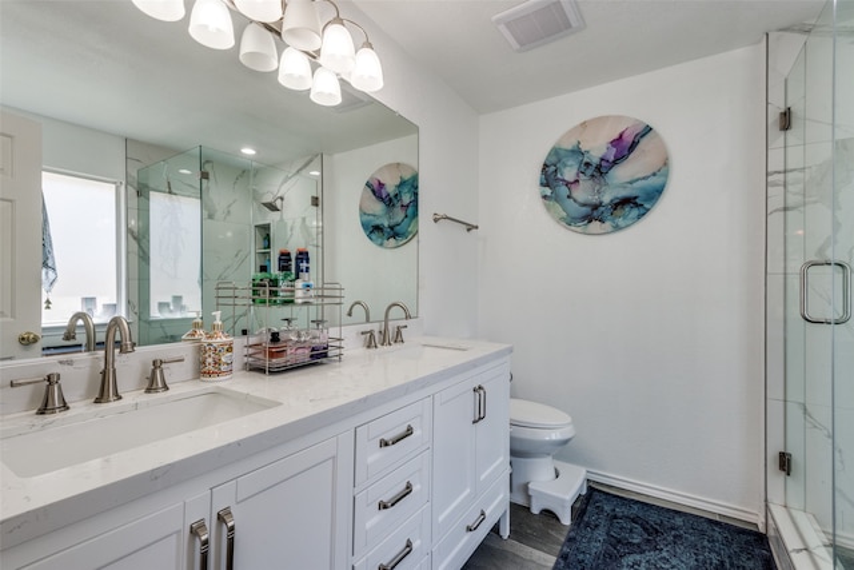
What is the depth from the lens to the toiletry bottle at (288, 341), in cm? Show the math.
Edges: (286, 316), (290, 359)
Physical span parallel to the image plane ≈ 14.6 cm
Apparent span = √((290 − 286)² + (359 − 316)²) = 43 px
Focal length ≈ 390 px
Depth = focal length × physical span ÷ apparent span = 390 × 14.6 ÷ 43 = 132.4 cm
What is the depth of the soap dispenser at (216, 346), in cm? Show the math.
Edges: (217, 310), (216, 381)
Physical span parallel to the image plane ≈ 20.2 cm
Apparent span = √((217 − 216)² + (381 − 310)²) = 71 px
Depth = focal length × physical span ÷ apparent span = 390 × 20.2 ÷ 71 = 111.0 cm
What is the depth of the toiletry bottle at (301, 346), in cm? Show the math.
Edges: (299, 330), (301, 362)
Physical span parallel to the image plane ≈ 10.9 cm
Apparent span = √((301 − 299)² + (362 − 330)²) = 32 px
Depth = focal length × physical span ÷ apparent span = 390 × 10.9 ÷ 32 = 132.8 cm
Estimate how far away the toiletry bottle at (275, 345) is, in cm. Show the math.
Edges: (276, 329), (271, 362)
Physical span parallel to the image plane ≈ 10.2 cm
Apparent span = √((276 − 271)² + (362 − 329)²) = 33 px
Depth = focal length × physical span ÷ apparent span = 390 × 10.2 ÷ 33 = 120.5 cm
